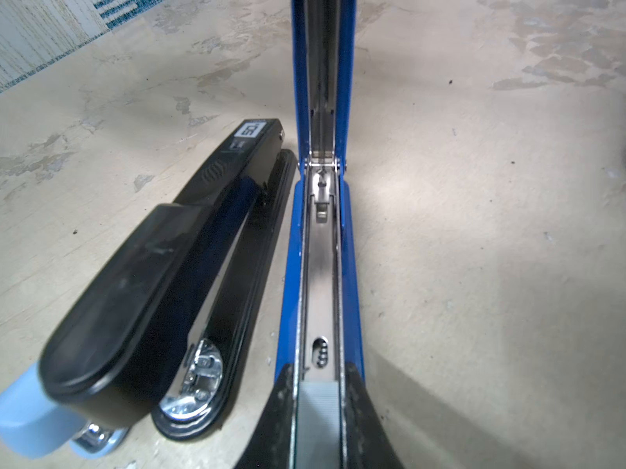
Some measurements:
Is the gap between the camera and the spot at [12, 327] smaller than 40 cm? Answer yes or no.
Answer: Yes.
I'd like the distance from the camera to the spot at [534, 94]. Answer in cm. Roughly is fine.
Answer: ~17 cm.
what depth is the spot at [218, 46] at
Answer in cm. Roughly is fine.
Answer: ~31 cm.
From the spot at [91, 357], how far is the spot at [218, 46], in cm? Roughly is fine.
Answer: ~35 cm.
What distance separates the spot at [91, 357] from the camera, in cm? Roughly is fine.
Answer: ~7 cm.
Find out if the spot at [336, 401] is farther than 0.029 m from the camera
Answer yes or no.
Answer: Yes.
